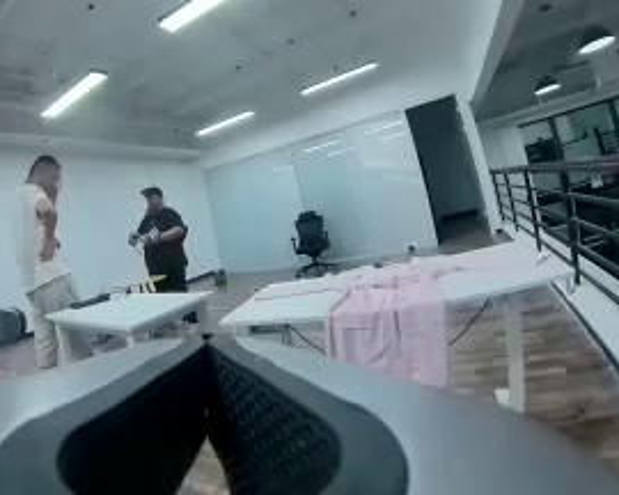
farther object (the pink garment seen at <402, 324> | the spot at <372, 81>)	spot at <372, 81>
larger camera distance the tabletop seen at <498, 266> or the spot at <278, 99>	spot at <278, 99>
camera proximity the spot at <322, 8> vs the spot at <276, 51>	spot at <322, 8>
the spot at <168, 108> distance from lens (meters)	5.70
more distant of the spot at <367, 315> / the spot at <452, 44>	spot at <452, 44>
